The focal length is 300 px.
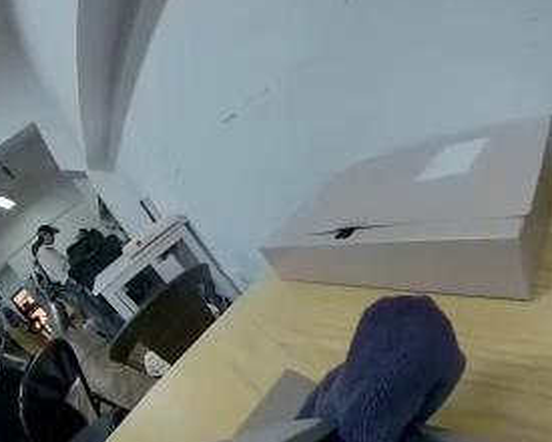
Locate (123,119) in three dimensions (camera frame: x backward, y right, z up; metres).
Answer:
(-1.535, -0.767, 0.507)

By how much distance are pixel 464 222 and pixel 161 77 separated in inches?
40.38

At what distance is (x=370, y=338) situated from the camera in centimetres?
9.6

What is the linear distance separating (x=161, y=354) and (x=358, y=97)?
3.487 ft

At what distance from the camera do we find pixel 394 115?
43.1cm

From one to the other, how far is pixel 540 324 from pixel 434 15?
365mm

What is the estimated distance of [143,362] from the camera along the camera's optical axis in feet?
4.267

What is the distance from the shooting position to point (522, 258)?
0.140 metres

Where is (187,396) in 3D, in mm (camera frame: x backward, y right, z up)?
(-311, -107, -187)

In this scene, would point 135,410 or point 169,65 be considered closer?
point 135,410

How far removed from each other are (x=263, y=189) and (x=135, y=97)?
30.07 inches

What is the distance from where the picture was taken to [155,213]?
2.149m

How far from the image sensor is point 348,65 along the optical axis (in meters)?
0.449

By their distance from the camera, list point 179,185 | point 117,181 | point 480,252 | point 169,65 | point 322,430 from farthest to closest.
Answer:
point 117,181
point 179,185
point 169,65
point 480,252
point 322,430

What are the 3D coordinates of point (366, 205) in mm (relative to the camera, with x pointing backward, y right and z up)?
(-298, 89, 17)

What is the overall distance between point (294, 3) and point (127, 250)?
145.6 centimetres

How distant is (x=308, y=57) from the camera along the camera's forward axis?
501 mm

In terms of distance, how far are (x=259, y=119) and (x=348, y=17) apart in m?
0.335

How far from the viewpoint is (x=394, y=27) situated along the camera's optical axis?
1.174ft

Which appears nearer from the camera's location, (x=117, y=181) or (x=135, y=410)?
(x=135, y=410)

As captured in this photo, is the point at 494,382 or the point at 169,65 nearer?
the point at 494,382

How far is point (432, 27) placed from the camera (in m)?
0.319

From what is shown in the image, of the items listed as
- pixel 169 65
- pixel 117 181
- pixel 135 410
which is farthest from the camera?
pixel 117 181
